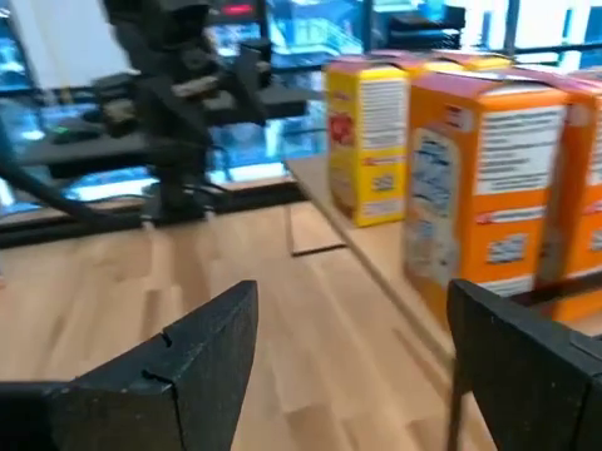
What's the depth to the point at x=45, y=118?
Roughly 315.8 centimetres from the viewpoint.
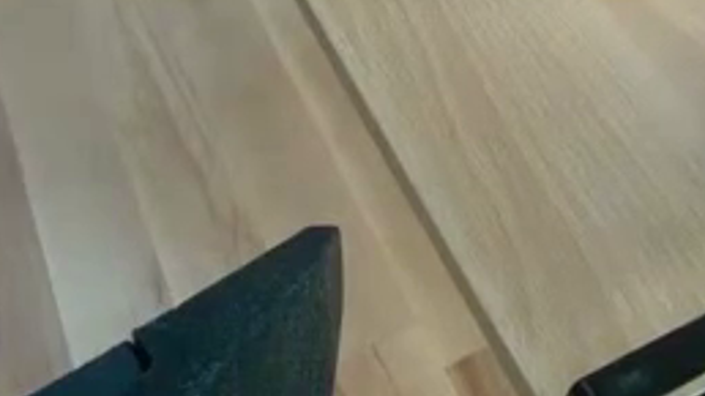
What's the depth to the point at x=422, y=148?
Roughly 25.7 centimetres from the viewpoint.
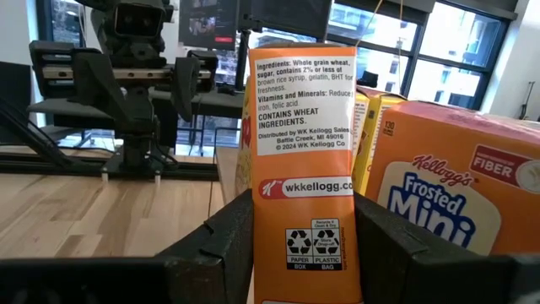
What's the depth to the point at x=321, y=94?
Roughly 9.0 centimetres from the viewpoint.
